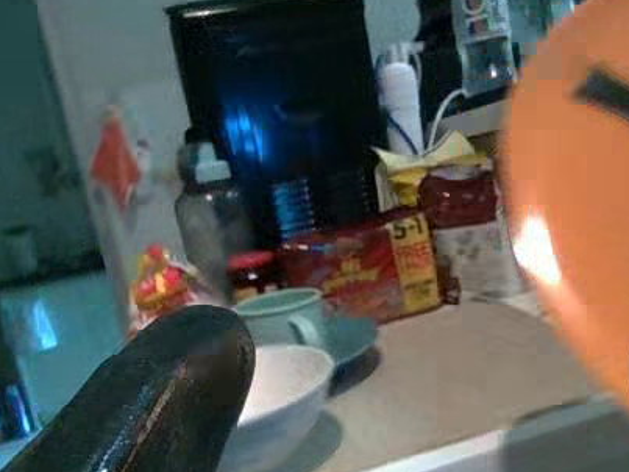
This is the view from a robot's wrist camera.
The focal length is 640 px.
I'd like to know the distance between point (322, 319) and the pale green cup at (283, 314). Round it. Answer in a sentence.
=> The actual distance between point (322, 319) and the pale green cup at (283, 314) is close to 5 cm.
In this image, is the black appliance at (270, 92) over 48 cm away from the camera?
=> yes
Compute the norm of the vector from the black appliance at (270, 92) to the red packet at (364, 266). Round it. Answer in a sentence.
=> As the crow flies, the black appliance at (270, 92) to the red packet at (364, 266) is 32 cm.
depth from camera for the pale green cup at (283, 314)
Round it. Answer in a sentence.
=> The z-distance from the camera to the pale green cup at (283, 314) is 55 cm.
